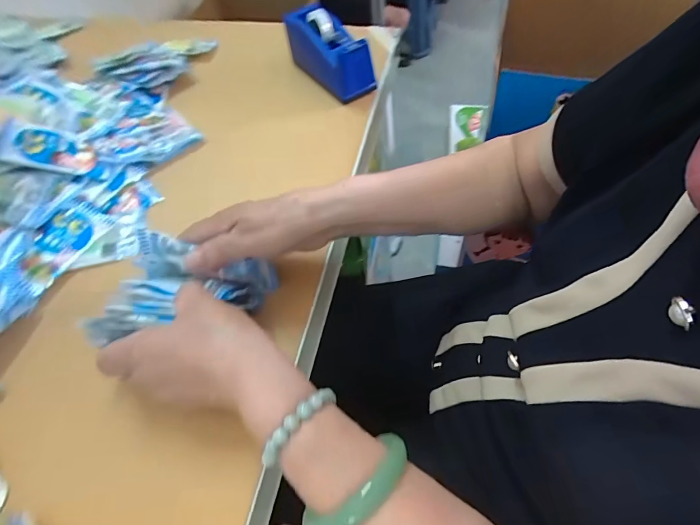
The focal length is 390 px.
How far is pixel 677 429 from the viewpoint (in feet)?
0.55

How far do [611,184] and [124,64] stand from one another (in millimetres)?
650

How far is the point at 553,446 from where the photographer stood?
9.08 inches

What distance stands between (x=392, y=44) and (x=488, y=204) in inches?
15.46

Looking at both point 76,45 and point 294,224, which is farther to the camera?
point 76,45

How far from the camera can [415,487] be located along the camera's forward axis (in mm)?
228

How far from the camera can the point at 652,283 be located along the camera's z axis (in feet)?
0.66

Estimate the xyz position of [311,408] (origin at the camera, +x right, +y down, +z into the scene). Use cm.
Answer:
(-2.2, 8.7, 23.2)

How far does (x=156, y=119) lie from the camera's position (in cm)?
52.9

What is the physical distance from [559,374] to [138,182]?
1.567ft

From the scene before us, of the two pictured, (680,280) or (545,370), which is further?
(545,370)

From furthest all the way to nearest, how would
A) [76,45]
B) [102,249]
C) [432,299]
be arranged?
[76,45], [432,299], [102,249]

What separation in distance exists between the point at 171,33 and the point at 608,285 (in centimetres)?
80.3

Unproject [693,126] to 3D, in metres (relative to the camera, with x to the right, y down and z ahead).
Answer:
(0.189, -0.074, 0.202)

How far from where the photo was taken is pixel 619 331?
0.21m

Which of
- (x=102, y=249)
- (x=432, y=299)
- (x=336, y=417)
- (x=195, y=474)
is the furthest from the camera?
(x=432, y=299)

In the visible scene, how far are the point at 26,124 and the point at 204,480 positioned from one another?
0.43 metres

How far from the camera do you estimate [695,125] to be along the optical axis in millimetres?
202

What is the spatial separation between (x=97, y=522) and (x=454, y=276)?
0.46 meters

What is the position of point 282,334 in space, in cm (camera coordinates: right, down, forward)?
(-6.5, 7.1, 38.5)

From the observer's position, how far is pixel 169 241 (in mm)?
334

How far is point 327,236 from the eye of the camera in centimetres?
33.6

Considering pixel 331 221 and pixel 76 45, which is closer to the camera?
pixel 331 221
